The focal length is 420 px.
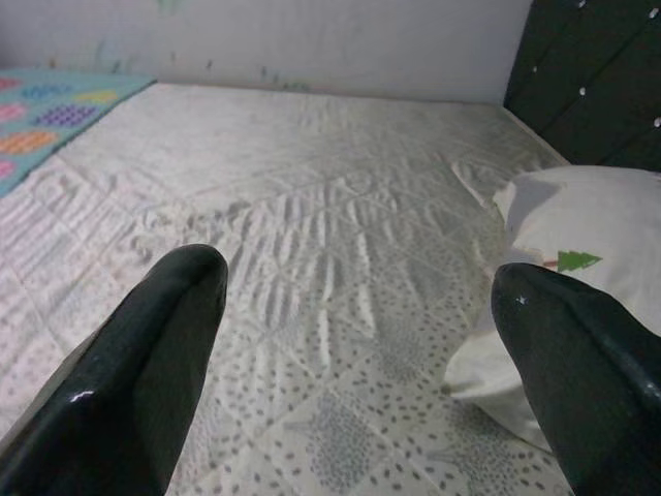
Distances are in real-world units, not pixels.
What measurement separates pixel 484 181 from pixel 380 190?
0.26m

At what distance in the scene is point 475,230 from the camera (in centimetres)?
77.7

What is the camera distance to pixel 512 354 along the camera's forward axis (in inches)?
3.78

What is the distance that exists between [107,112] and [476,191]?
0.97 meters

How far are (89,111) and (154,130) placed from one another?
0.23 m

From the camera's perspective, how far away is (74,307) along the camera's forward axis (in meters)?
0.54

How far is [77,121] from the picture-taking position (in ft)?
3.44

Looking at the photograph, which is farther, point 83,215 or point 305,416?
point 83,215

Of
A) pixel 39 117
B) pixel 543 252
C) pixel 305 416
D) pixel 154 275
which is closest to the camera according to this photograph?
pixel 154 275

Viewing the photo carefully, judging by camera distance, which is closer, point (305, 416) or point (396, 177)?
point (305, 416)

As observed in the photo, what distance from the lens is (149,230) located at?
69.0 cm

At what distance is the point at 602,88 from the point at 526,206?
500 millimetres

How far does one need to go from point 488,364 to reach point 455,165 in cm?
68.2

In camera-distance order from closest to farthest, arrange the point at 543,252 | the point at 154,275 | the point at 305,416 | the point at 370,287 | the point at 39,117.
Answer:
the point at 154,275, the point at 305,416, the point at 543,252, the point at 370,287, the point at 39,117

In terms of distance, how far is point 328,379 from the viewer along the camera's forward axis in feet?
1.56

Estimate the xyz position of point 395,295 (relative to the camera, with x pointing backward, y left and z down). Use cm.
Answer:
(-60.5, -8.6, 6.6)

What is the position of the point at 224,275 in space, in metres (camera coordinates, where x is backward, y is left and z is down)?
(-0.097, 0.026, 0.006)

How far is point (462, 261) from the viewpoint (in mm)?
691

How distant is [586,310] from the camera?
72 millimetres

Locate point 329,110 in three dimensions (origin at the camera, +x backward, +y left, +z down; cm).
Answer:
(-127.7, 1.6, -42.2)

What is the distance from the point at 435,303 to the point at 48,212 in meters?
0.66

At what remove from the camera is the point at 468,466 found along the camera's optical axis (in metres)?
0.41

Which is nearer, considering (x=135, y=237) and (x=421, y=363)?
(x=421, y=363)
